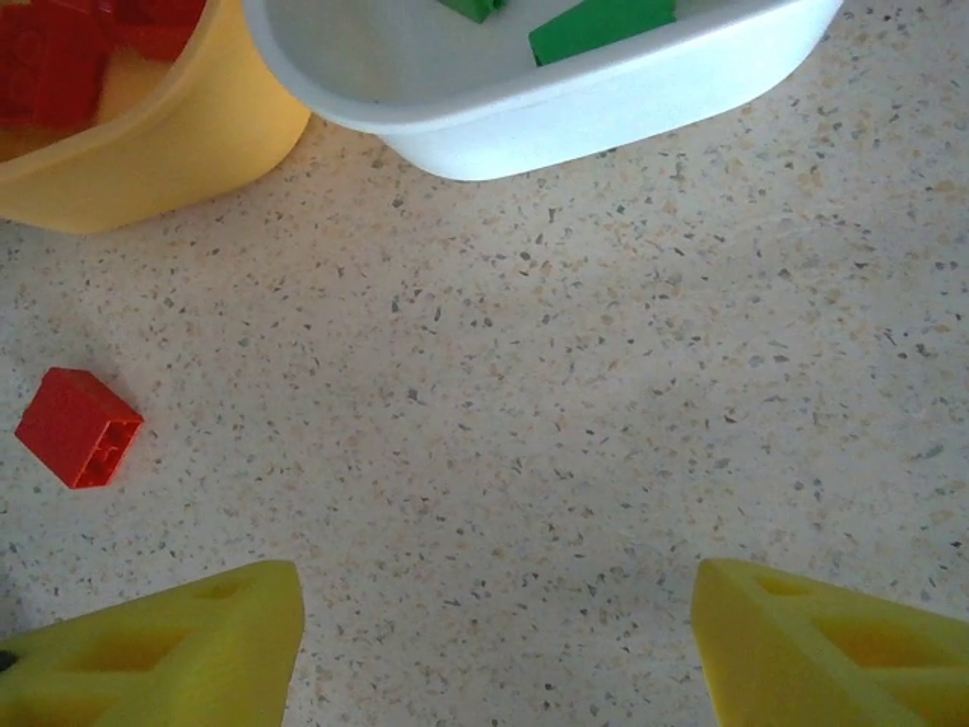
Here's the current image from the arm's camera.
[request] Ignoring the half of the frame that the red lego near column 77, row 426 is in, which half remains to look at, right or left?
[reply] Right.
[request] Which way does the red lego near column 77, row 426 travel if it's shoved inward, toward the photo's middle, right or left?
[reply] Right.
